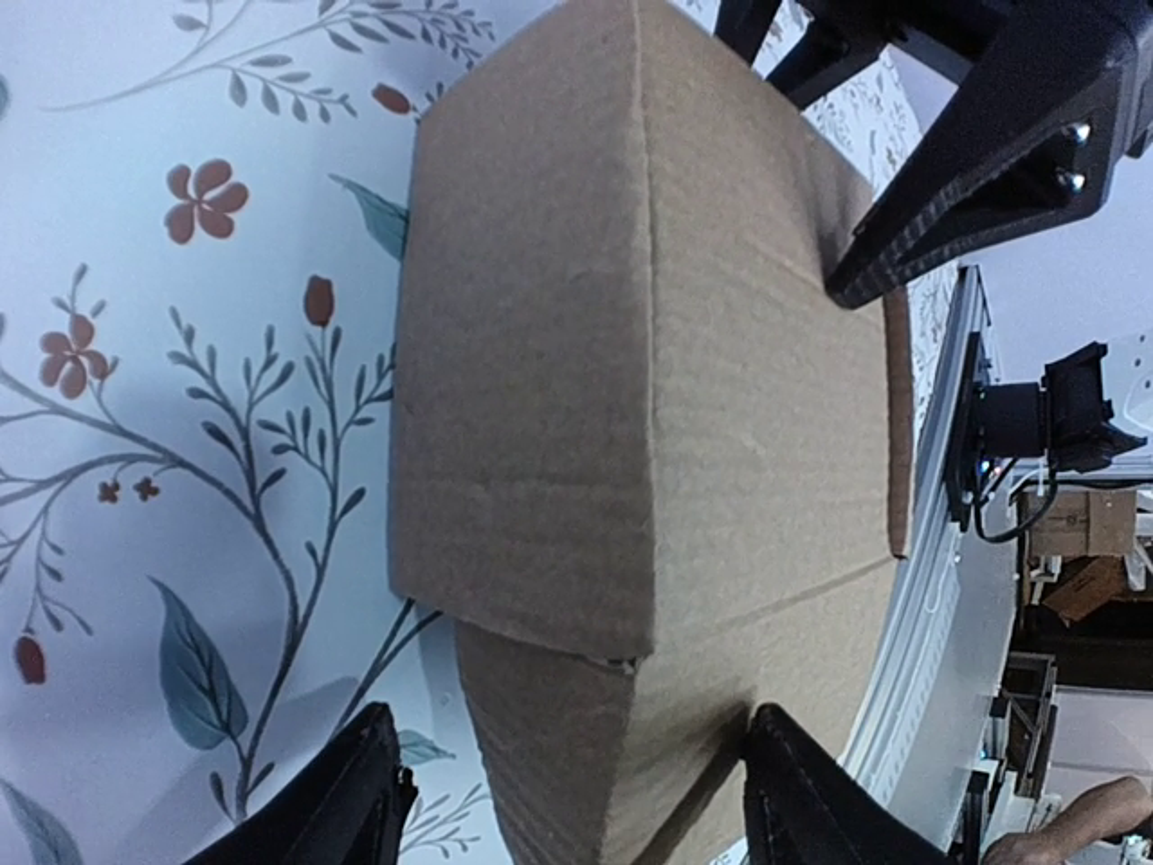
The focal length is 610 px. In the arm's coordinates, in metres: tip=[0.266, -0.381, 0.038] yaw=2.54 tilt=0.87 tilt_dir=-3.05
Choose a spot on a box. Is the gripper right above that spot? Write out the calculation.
Box: at (651, 496)
Spot straight below the gripper: (573, 740)
Offset right in the image: about -0.009 m, after correcting for the viewing angle (in raw pixels, the point is right of the landing spot)
Offset up in the image: about 0.043 m
Image right, in the arm's axes = (cos(yaw), sin(yaw)) = (cos(2.54), sin(2.54)) = (-0.824, 0.566)
Image up, in the arm's axes = (-sin(yaw), cos(yaw)) = (-0.566, -0.824)
Move = offset right * image right + offset up * image up = -0.009 * (-0.824, 0.566) + 0.043 * (-0.566, -0.824) = (-0.017, -0.041) m
Target = tip + move = (0.266, -0.381) + (-0.017, -0.041) = (0.249, -0.422) m
Length of the move = sqrt((-0.017)^2 + (-0.041)^2) = 0.044 m
Lined up (within 0.02 m)? 0.044 >= 0.02, so no
